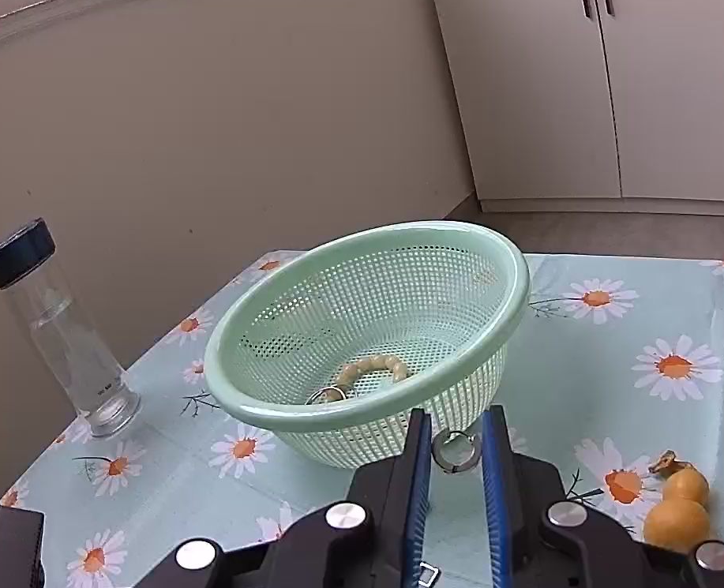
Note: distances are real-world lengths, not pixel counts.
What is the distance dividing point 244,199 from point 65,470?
0.669 metres

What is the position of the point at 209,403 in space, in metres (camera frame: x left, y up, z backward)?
(0.134, -0.092, -0.399)

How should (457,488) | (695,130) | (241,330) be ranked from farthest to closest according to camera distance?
(695,130) → (241,330) → (457,488)

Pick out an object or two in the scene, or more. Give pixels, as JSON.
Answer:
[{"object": "beaded bracelet", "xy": [365, 367]}, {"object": "silver ring", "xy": [455, 452]}, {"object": "clear bottle", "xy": [59, 334]}]

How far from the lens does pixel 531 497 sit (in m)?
0.079

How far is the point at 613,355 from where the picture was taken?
28.9 centimetres

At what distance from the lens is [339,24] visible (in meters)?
1.076

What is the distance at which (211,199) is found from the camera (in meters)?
0.884

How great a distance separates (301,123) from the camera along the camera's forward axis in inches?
40.89

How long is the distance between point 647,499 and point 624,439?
43 millimetres

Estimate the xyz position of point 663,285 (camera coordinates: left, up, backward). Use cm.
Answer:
(-23.7, 0.8, -33.1)

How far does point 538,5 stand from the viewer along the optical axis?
115.2cm

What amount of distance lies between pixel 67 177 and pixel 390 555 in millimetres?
790

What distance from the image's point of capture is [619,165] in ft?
4.177

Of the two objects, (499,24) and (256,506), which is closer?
(256,506)

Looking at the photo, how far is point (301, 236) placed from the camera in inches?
42.42

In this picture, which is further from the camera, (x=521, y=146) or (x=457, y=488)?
(x=521, y=146)

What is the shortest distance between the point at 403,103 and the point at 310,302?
42.66 inches
